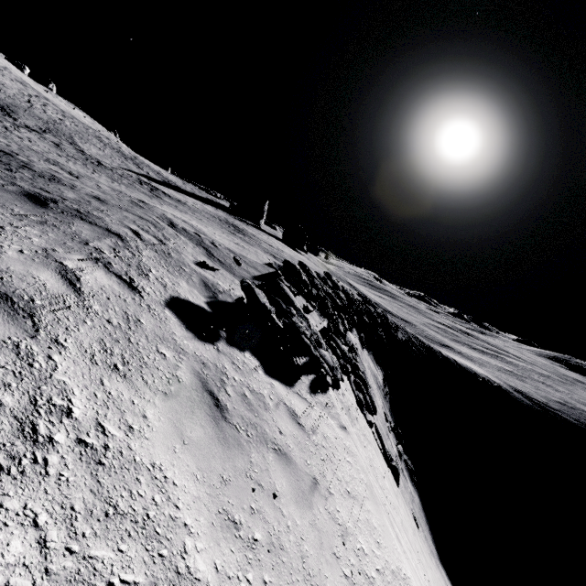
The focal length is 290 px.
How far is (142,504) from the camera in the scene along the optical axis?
239 centimetres

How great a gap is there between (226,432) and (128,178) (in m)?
28.4

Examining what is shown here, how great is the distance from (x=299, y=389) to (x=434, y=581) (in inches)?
509

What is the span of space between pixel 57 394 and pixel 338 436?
18.0 ft

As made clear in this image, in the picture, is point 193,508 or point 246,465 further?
point 246,465

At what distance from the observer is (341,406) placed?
912 centimetres

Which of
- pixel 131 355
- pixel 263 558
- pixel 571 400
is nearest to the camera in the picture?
pixel 263 558

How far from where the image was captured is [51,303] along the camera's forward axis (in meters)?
3.21

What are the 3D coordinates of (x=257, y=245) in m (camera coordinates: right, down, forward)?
(-2.94, -3.93, 24.42)

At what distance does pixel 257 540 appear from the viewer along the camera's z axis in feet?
10.2

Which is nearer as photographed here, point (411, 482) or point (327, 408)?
point (327, 408)

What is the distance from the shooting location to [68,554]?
177cm

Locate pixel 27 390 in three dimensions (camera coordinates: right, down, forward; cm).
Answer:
(-208, 76, 230)

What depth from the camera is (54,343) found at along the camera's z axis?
2844 millimetres

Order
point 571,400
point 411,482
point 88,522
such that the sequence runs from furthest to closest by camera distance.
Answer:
point 571,400 > point 411,482 > point 88,522

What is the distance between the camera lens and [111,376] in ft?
10.3

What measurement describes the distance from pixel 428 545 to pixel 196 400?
67.7ft

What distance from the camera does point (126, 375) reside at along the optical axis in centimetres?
336

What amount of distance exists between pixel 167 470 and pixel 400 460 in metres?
21.3

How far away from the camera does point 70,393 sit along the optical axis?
8.52ft

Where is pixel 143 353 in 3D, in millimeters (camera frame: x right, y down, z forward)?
(-1987, 808, 3889)

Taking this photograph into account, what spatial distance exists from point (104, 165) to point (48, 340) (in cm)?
3023

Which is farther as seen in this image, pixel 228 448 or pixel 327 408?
pixel 327 408
